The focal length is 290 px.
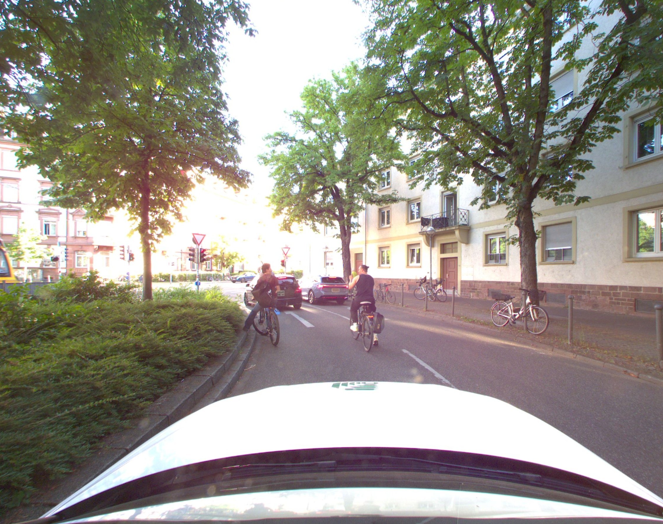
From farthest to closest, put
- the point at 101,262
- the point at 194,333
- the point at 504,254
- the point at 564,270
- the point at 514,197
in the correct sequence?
the point at 101,262, the point at 504,254, the point at 564,270, the point at 514,197, the point at 194,333

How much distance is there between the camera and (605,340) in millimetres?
5701

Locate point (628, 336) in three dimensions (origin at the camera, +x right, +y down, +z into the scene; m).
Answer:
(6.72, 1.66, 5.92)

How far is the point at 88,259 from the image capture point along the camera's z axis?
120 feet

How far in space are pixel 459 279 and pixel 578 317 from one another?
7.68m

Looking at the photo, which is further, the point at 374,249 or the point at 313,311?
the point at 374,249

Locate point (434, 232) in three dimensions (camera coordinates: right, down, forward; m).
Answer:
(6.24, -1.75, 16.75)

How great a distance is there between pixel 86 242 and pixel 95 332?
41.7 m

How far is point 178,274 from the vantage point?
44022 millimetres

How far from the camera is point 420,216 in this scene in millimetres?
18961

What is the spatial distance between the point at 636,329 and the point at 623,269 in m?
3.35

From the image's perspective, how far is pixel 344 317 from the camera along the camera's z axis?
9.88 metres

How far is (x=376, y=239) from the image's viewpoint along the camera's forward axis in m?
22.7

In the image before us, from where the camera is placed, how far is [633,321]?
756 cm

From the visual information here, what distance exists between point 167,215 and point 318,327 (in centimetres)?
648

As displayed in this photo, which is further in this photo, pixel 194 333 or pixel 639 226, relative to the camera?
pixel 639 226

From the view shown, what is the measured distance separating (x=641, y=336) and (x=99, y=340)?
10078 mm

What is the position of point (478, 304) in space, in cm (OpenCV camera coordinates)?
(663, 187, 1225)

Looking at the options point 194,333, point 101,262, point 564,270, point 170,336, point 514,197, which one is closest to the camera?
point 170,336

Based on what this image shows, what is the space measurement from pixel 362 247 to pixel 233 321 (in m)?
18.8

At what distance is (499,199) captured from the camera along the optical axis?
9350 millimetres

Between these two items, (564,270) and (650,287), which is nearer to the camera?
(650,287)

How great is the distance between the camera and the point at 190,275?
4359cm
